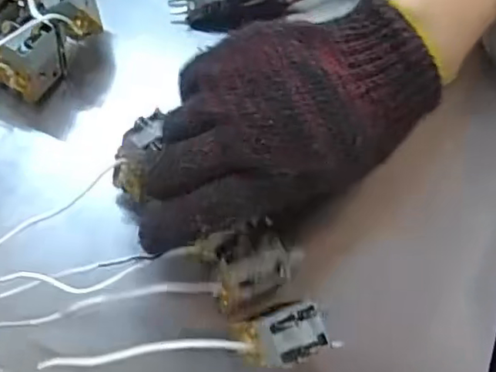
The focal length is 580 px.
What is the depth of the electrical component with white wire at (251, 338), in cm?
27.7
